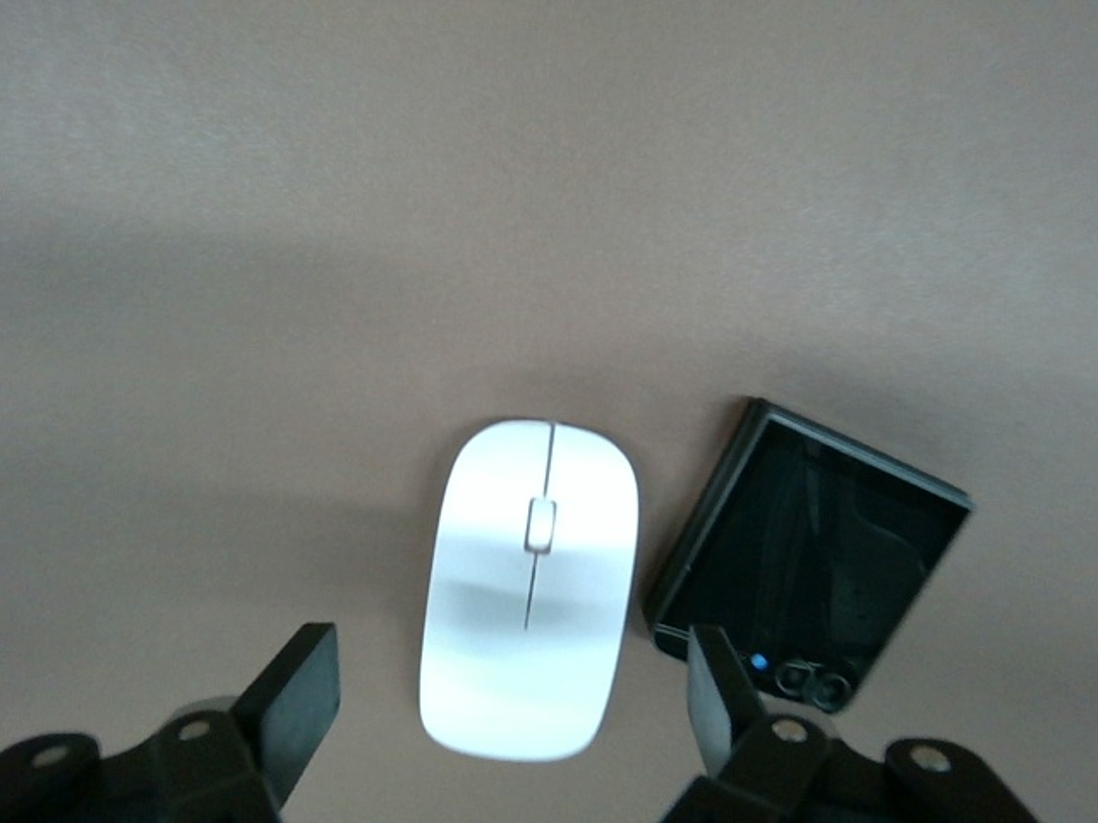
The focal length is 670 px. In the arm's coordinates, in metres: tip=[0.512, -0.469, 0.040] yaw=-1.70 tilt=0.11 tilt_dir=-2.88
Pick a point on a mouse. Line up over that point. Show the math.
Mouse: at (534, 590)
Spot straight below the gripper: (514, 627)
Gap right in the picture ≈ 0.006 m
Gap up in the picture ≈ 0.011 m
Picture right, in the arm's axes = (cos(yaw), sin(yaw)) = (cos(-1.70), sin(-1.70)) = (-0.129, -0.992)
Picture up, in the arm's axes = (-sin(yaw), cos(yaw)) = (0.992, -0.129)
Move = gap right × picture right + gap up × picture up = 0.006 × (-0.129, -0.992) + 0.011 × (0.992, -0.129) = (0.010, -0.007) m
Goal = tip + move = (0.512, -0.469) + (0.010, -0.007) = (0.522, -0.476) m
Distance to move = √(0.010² + (-0.007)²) = 0.012 m
Lined up before moving (within 0.02 m)? 0.012 < 0.02, so yes
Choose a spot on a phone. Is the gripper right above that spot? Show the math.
Phone: at (805, 549)
Spot straight below the gripper: (514, 627)
Gap right in the picture ≈ 0.083 m
Gap up in the picture ≈ 0.018 m
Picture right, in the arm's axes = (cos(yaw), sin(yaw)) = (cos(-1.70), sin(-1.70)) = (-0.129, -0.992)
Picture up, in the arm's axes = (-sin(yaw), cos(yaw)) = (0.992, -0.129)
Move = gap right × picture right + gap up × picture up = 0.083 × (-0.129, -0.992) + 0.018 × (0.992, -0.129) = (0.007, -0.085) m
Goal = tip + move = (0.512, -0.469) + (0.007, -0.085) = (0.519, -0.554) m
Distance to move = √(0.007² + (-0.085)²) = 0.085 m
Lined up (within 0.02 m)? 0.085 ≥ 0.02, so no
